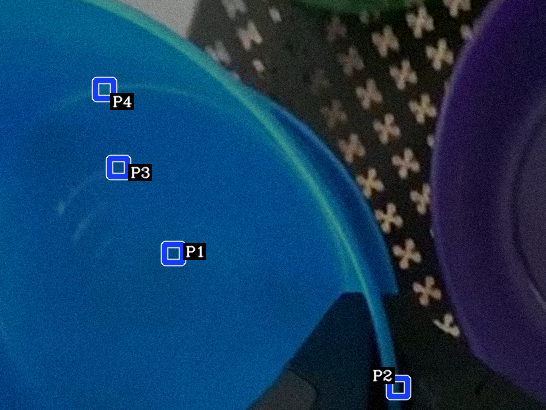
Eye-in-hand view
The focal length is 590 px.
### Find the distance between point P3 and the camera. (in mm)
Around 133mm.

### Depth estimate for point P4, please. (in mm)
Somewhere near 125mm.

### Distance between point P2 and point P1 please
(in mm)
It's about 70mm.

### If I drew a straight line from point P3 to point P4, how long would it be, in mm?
I get 17mm.

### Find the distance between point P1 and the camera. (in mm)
It's 134mm away.

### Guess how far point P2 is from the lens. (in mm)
Somewhere near 77mm.

